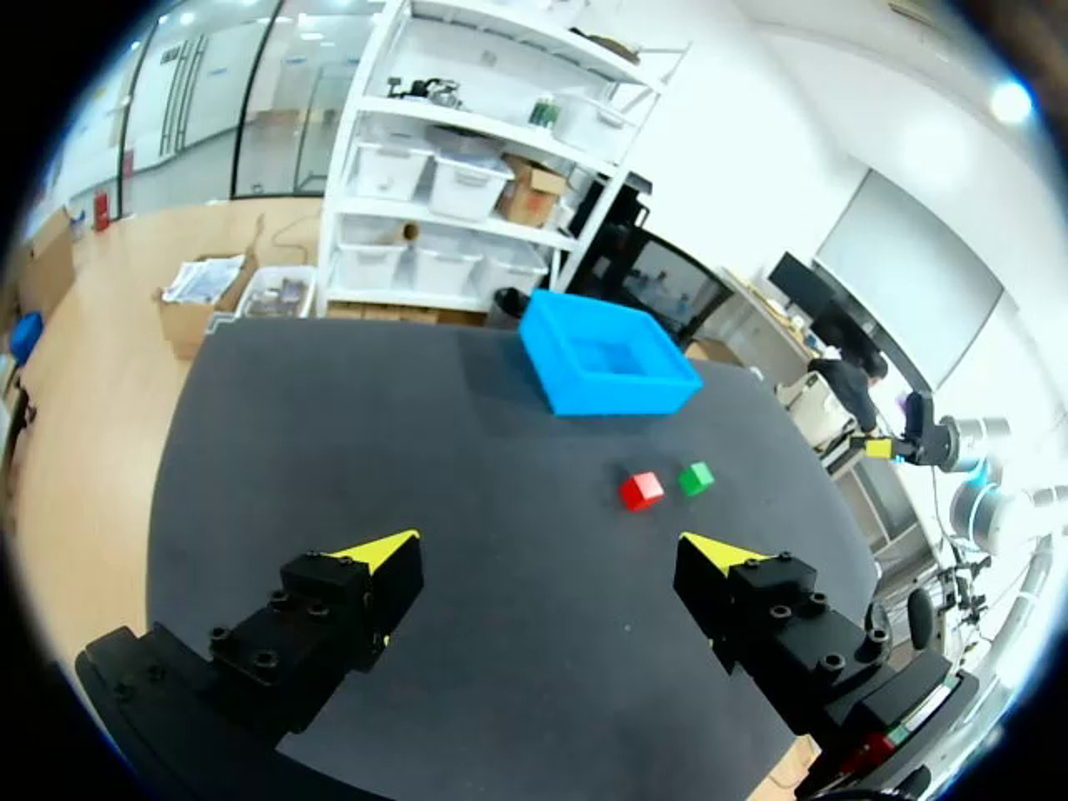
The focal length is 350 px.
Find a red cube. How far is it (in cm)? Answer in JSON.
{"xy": [639, 491], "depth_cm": 34.7}
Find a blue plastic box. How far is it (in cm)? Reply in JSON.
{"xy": [603, 357], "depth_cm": 54.2}
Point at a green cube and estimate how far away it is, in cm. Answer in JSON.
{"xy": [695, 479], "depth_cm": 40.3}
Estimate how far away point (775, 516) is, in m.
0.469
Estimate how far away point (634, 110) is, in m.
1.191
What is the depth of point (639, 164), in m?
1.676
